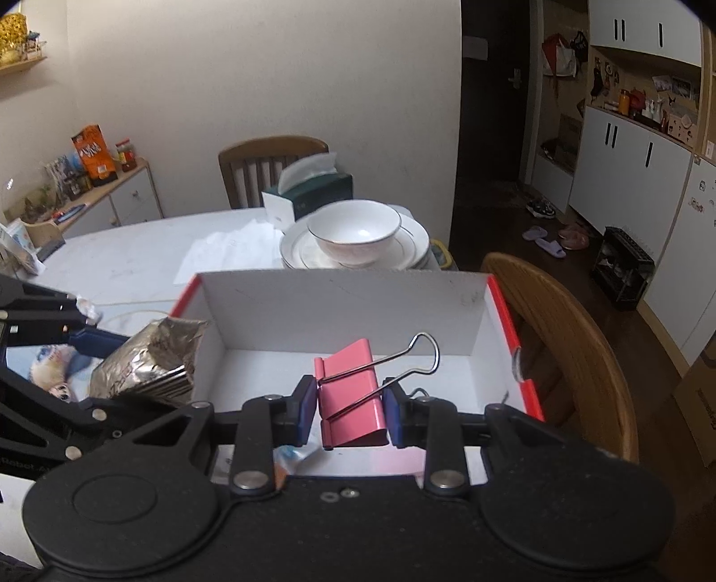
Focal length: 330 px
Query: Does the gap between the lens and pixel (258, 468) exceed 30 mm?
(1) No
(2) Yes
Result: (2) Yes
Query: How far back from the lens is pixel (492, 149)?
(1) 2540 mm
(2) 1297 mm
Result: (1) 2540 mm
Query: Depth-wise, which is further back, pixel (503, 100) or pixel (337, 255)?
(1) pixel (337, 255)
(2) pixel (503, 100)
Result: (2) pixel (503, 100)
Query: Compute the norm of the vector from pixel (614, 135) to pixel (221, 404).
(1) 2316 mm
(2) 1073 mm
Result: (1) 2316 mm
